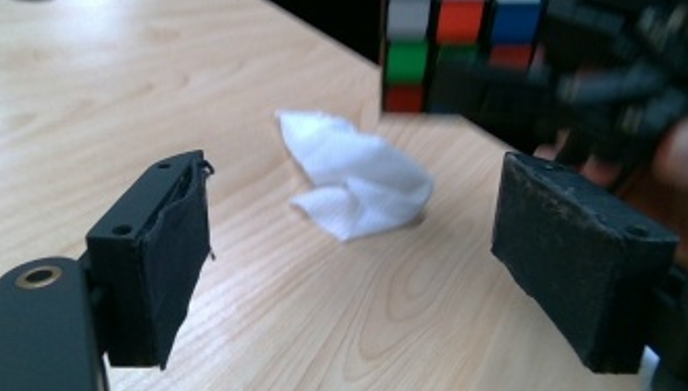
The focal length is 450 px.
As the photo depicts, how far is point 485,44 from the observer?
0.548 feet

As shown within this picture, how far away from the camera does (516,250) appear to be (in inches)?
3.69

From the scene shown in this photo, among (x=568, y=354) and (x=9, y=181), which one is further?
(x=568, y=354)

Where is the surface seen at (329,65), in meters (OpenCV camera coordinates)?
(-0.015, -0.130, 0.445)

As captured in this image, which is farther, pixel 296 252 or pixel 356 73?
pixel 356 73

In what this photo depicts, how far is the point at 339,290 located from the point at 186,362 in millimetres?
86

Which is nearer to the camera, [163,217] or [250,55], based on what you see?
[163,217]

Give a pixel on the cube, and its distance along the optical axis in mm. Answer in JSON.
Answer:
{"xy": [458, 13], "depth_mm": 159}

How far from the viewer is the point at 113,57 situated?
0.317 meters

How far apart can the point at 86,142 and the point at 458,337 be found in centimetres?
23.0

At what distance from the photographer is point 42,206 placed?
203 mm

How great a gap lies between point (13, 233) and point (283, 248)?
12.6 centimetres

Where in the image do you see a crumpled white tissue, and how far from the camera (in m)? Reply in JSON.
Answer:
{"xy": [356, 175], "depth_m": 0.289}

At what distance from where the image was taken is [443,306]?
25.6cm

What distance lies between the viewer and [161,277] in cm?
7.3

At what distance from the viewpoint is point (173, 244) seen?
78 millimetres

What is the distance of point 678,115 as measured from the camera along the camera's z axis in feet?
0.556

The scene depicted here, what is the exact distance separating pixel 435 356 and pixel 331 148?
0.452 ft

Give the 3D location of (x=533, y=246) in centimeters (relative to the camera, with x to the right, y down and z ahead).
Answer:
(3.5, 1.0, 8.9)
